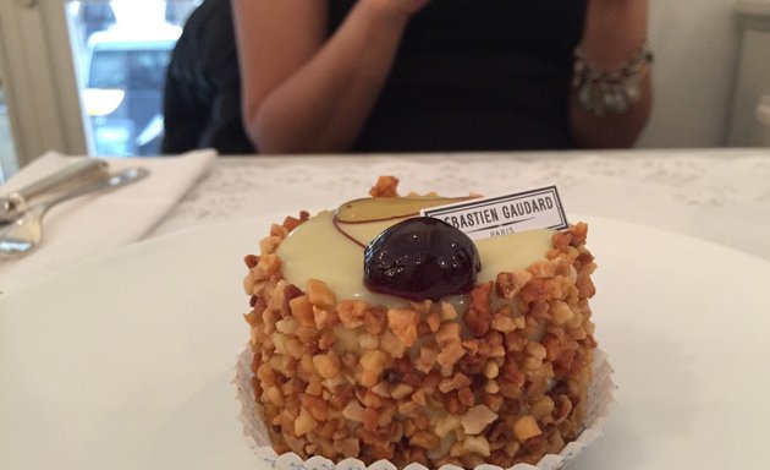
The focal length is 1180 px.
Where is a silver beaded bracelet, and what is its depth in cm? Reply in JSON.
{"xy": [609, 83], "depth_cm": 92.0}
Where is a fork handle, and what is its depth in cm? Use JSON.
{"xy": [98, 186], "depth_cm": 71.6}
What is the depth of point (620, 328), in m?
0.525
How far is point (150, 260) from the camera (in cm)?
58.4
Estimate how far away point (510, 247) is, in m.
0.451
